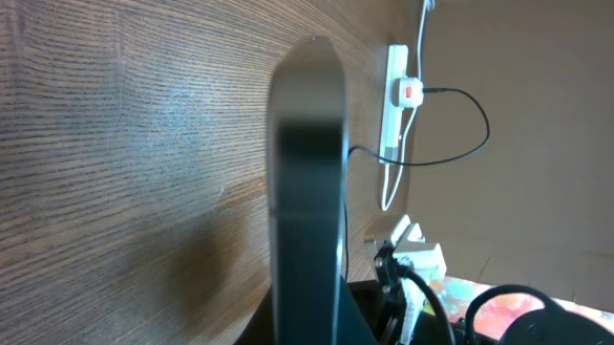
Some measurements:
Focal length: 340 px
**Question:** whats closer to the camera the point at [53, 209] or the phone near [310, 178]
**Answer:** the phone near [310, 178]

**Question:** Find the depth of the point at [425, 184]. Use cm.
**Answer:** 94.8 centimetres

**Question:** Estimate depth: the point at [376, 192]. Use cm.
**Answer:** 60.6 centimetres

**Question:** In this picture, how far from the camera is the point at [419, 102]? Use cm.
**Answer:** 55.7 centimetres

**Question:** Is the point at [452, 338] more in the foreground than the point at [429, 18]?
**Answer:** yes

